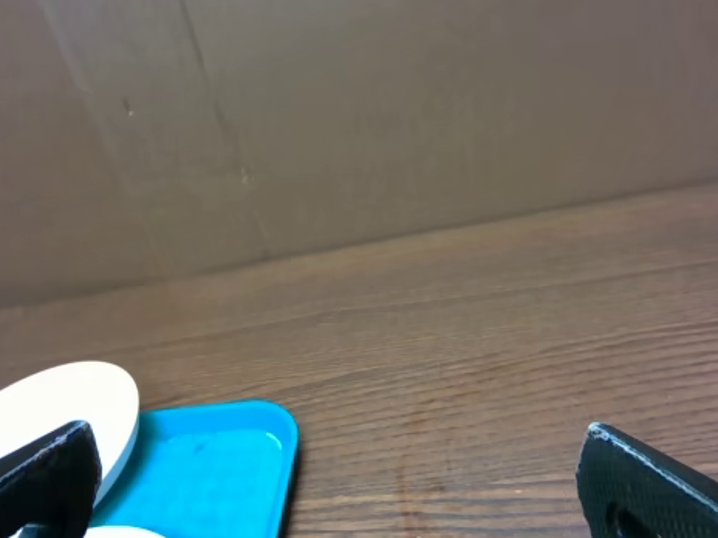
<question>Find the depth of the spot at pixel x=341, y=466. Give it in millimeters. A rough figure will do. Digits only.</question>
<answer>326</answer>
<question>What's the range from the camera to the spot at pixel x=124, y=320? Give it in millimeters. A rough figure will do. Digits only.</question>
<answer>588</answer>
<question>Is the spot at pixel x=0, y=115 or the spot at pixel x=375, y=385 the nearer one?</question>
<answer>spot at pixel x=375, y=385</answer>
<question>The spot at pixel x=58, y=61 and the spot at pixel x=681, y=473: which is further from the camera?</question>
<answer>spot at pixel x=58, y=61</answer>
<question>Given 260 millimeters, is the spot at pixel x=13, y=215 nearer the camera than that? Write 1 for yes and 0 for no.</question>
<answer>0</answer>
